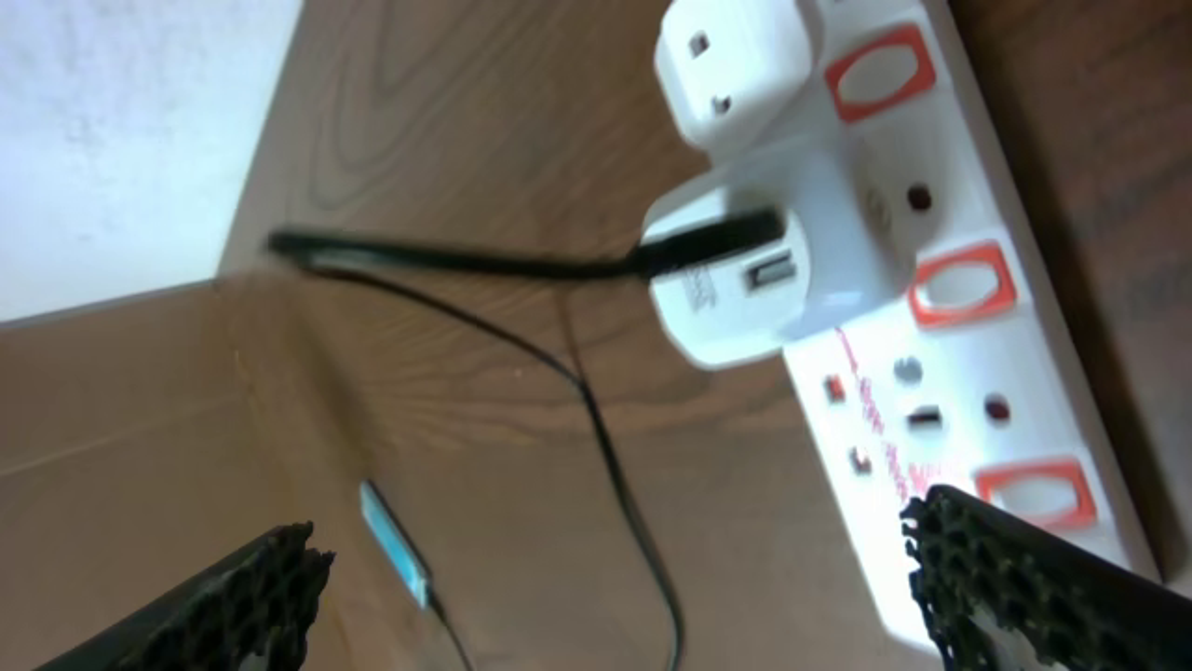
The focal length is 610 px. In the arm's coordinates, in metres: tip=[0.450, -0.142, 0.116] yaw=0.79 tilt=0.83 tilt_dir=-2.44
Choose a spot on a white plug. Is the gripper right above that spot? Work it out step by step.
White plug: at (734, 56)
Spot straight below the gripper: (879, 372)
Offset right in the picture: about -0.049 m
Offset up in the picture: about 0.078 m
Picture right, in the arm's axes = (cos(yaw), sin(yaw)) = (cos(0.79), sin(0.79)) = (0.704, 0.710)
Picture up, in the arm's axes = (-sin(yaw), cos(yaw)) = (-0.710, 0.704)
Move = offset right * picture right + offset up * picture up = -0.049 * (0.704, 0.710) + 0.078 * (-0.710, 0.704) = (-0.090, 0.020) m
Goal = tip + move = (0.450, -0.142) + (-0.090, 0.020) = (0.360, -0.122) m
Distance to move = sqrt((-0.090)^2 + 0.020^2) = 0.092 m
Lined up (within 0.02 m)? 0.092 >= 0.02, so no
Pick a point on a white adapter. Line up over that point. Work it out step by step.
White adapter: at (772, 295)
Spot straight below the gripper: (879, 372)
Offset right in the picture: about -0.015 m
Offset up in the picture: about 0.024 m
Picture right, in the arm's axes = (cos(yaw), sin(yaw)) = (cos(0.79), sin(0.79)) = (0.704, 0.710)
Picture up, in the arm's axes = (-sin(yaw), cos(yaw)) = (-0.710, 0.704)
Move = offset right * picture right + offset up * picture up = -0.015 * (0.704, 0.710) + 0.024 * (-0.710, 0.704) = (-0.028, 0.006) m
Goal = tip + move = (0.450, -0.142) + (-0.028, 0.006) = (0.422, -0.136) m
Distance to move = sqrt((-0.028)^2 + 0.006^2) = 0.029 m
Lined up before the move (within 0.02 m)? 0.029 >= 0.02, so no
